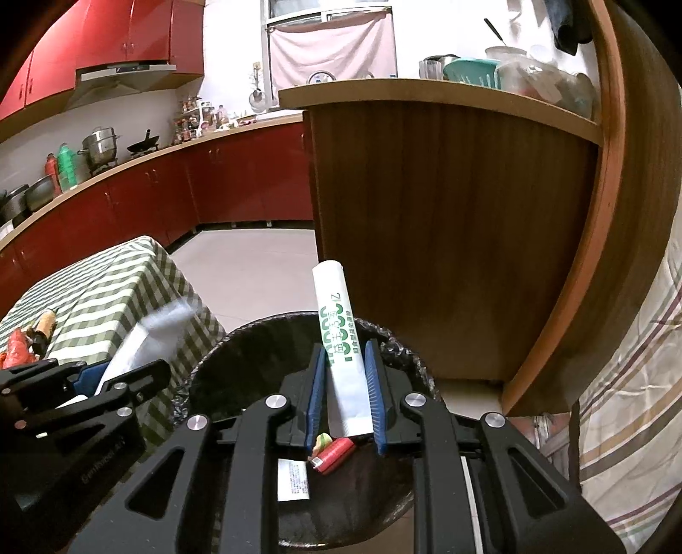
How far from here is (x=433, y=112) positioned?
0.329 meters

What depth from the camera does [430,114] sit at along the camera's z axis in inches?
13.10

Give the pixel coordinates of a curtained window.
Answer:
(333, 43)

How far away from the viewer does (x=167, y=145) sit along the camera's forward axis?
173.6 cm

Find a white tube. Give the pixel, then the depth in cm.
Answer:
(341, 341), 12.3 cm

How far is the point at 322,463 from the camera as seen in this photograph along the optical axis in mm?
221

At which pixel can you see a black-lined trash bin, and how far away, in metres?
[239, 341], 0.251 metres

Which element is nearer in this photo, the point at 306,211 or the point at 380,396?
the point at 380,396

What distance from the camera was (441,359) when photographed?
2.150 feet

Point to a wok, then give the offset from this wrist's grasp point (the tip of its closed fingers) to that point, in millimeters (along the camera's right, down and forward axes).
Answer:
[142,145], offset (-1535, -1108, 1185)

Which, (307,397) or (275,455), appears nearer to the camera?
(275,455)

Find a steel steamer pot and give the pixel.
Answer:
(102, 144)

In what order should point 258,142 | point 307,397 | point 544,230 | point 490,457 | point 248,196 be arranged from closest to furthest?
point 490,457, point 307,397, point 544,230, point 258,142, point 248,196

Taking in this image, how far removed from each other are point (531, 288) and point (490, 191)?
241 mm

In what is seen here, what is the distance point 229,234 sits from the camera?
1834 millimetres

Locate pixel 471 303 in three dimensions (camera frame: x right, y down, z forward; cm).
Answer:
(27.5, 3.5, 52.7)

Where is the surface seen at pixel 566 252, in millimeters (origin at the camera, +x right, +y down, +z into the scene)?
(449, -71, 388)

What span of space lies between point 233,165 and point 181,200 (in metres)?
0.526

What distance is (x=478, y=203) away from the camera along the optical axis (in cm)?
40.1

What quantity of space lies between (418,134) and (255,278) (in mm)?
1164

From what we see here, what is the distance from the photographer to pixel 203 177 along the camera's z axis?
1.640 metres

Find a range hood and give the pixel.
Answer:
[124, 74]

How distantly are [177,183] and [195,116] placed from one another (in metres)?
0.727
